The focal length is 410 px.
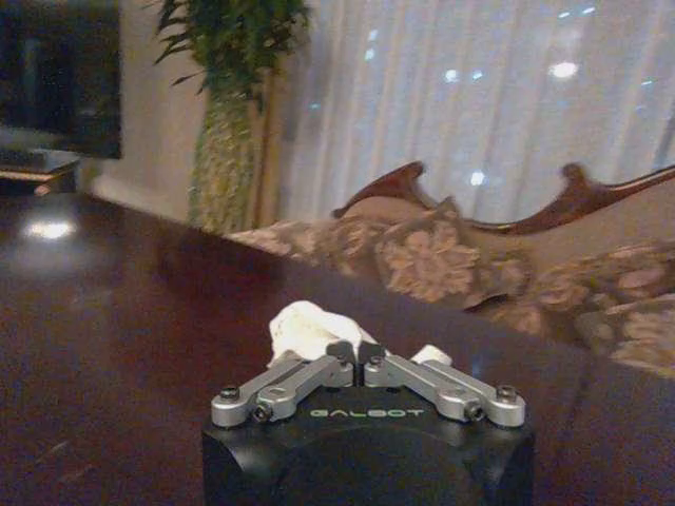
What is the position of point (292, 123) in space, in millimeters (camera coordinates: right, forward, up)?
(-262, 2648, 845)

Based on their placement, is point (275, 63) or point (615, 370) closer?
point (615, 370)

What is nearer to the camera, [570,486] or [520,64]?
[570,486]

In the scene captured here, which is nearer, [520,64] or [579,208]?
[579,208]

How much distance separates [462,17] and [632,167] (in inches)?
42.41

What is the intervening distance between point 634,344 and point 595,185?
2.043 feet

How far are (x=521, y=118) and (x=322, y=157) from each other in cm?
115.3

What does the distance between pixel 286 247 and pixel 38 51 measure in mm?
1596

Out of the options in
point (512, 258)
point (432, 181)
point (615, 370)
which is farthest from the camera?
point (432, 181)

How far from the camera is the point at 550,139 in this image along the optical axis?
195.7 cm

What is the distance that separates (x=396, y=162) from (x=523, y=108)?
702 millimetres

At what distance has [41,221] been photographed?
0.536 meters

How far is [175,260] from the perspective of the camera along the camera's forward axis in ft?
1.497

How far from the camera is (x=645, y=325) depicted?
102.0 cm

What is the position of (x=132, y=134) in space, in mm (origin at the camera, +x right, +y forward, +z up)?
(-1208, 2462, 726)

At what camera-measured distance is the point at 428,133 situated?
2.247 m

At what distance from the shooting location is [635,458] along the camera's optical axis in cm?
22.9

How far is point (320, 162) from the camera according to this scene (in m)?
2.605

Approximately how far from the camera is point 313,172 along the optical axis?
2635mm

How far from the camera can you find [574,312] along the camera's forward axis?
1179mm

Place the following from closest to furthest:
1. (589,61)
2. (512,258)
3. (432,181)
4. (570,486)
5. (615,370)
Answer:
(570,486)
(615,370)
(512,258)
(589,61)
(432,181)

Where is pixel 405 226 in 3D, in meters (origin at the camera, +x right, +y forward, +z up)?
(0.249, 1.427, 0.100)

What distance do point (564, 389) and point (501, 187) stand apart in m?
1.999
